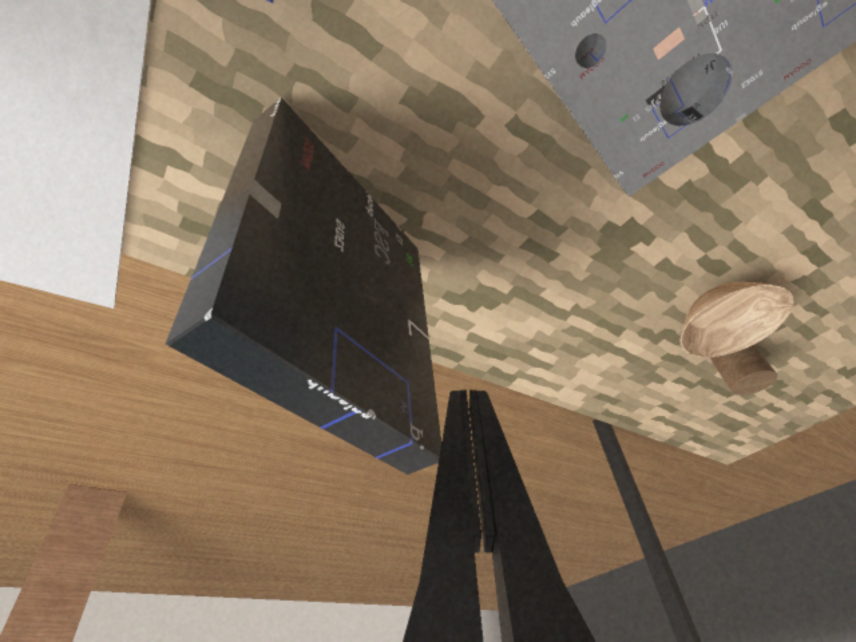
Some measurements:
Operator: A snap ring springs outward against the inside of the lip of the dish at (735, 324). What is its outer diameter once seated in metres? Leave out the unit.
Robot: 0.084
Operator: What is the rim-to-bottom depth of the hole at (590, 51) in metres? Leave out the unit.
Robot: 0.012
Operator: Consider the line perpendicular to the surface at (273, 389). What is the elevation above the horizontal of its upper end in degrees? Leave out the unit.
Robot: 90
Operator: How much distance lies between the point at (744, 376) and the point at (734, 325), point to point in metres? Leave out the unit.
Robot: 0.047
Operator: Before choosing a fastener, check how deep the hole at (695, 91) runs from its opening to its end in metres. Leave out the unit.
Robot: 0.015
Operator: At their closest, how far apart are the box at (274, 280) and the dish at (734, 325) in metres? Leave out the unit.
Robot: 0.227
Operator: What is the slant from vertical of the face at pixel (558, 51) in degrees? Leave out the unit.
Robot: 90
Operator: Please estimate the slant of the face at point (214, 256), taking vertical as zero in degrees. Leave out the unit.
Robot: 0
